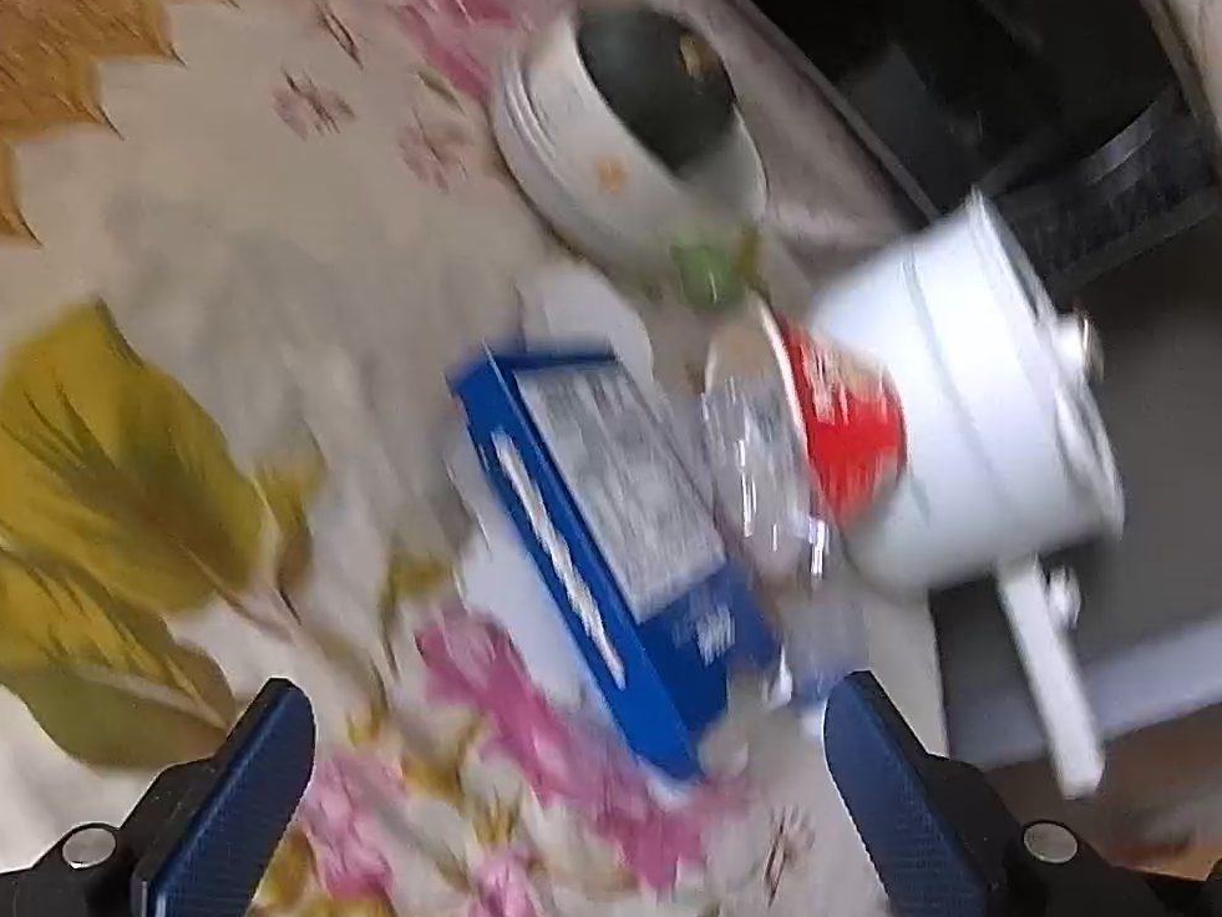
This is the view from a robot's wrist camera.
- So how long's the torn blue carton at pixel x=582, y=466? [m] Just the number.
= 0.154
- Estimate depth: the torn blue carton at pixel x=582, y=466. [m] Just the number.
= 0.278
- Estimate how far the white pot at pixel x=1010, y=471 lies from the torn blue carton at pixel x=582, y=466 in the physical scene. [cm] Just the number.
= 26.1
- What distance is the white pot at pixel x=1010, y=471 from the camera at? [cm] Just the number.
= 37.8
